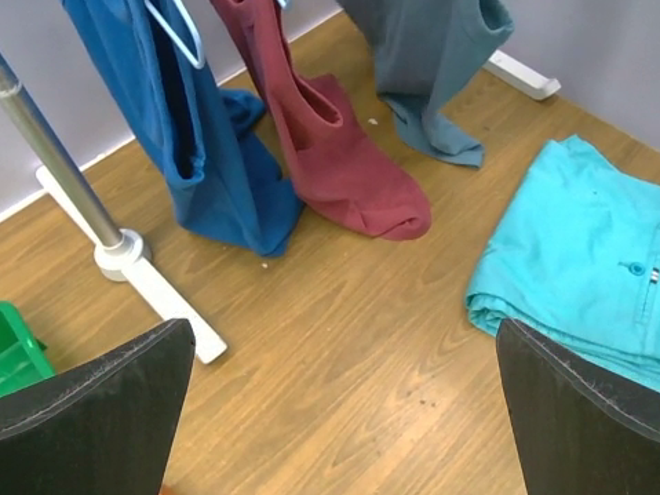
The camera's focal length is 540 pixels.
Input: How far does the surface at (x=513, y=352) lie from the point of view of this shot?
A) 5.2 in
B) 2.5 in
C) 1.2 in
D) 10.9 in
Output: A
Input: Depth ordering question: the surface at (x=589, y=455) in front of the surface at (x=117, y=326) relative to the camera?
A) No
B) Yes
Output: B
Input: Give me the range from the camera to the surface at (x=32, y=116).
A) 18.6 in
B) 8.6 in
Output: A
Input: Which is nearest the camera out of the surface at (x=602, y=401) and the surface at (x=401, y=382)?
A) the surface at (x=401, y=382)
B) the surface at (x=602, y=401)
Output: B
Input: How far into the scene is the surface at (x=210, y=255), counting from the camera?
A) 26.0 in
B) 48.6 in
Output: A
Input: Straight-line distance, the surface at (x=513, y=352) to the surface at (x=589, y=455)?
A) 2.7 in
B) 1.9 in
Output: B
